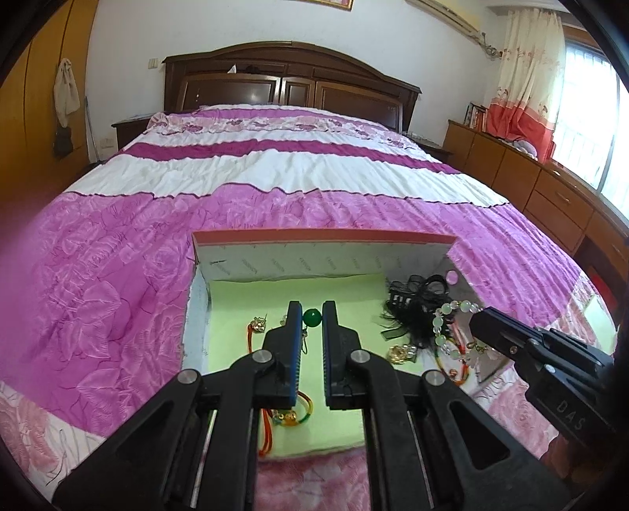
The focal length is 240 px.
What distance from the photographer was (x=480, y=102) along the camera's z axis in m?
1.722

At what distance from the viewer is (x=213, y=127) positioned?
3.166ft

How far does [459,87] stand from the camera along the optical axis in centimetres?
162.6

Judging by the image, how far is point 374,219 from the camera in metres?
0.397

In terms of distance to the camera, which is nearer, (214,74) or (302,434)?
(302,434)

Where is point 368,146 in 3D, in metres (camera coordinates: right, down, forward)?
(0.242, -0.442, 0.939)

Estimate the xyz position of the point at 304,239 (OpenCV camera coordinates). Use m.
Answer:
(-0.005, -0.010, 0.208)

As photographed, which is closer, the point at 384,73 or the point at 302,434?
the point at 302,434

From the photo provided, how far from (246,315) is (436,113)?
2.427 metres

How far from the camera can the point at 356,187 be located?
0.525 meters

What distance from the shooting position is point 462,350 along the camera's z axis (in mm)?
212

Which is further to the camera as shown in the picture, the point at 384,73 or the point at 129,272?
the point at 384,73

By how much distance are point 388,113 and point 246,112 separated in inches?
44.82

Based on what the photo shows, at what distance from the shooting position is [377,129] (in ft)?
4.492

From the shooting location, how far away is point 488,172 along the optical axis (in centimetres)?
148.9

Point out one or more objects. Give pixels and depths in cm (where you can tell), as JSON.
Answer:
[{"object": "low cabinet", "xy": [550, 189]}, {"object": "open box", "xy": [315, 261], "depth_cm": 23.2}, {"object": "green bead", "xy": [311, 317], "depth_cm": 12.4}, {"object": "dark wooden headboard", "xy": [291, 79], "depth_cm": 141.8}]

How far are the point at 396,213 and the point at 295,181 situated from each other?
21.9 cm
